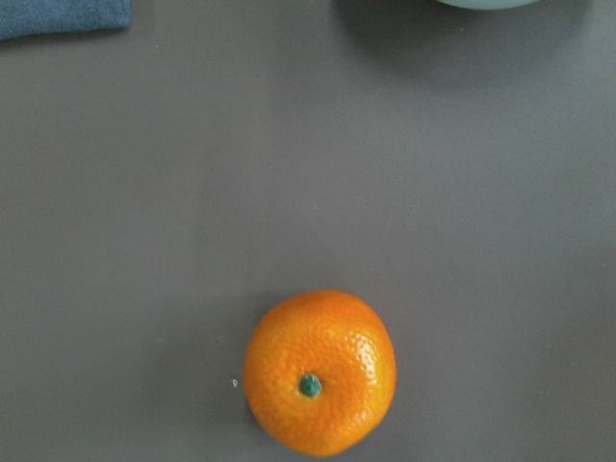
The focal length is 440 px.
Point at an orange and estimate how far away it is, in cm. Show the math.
Location: (320, 366)
Edges: (284, 301), (355, 443)
Apparent span = √((355 − 284)² + (443 − 301)²) = 159 px
Physical span ≈ 6.8 cm
Distance from the camera = focal length × physical span ÷ apparent span = 440 × 6.8 ÷ 159 = 18.8 cm
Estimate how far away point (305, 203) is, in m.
0.247
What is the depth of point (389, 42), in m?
0.244
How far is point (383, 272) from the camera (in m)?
0.241
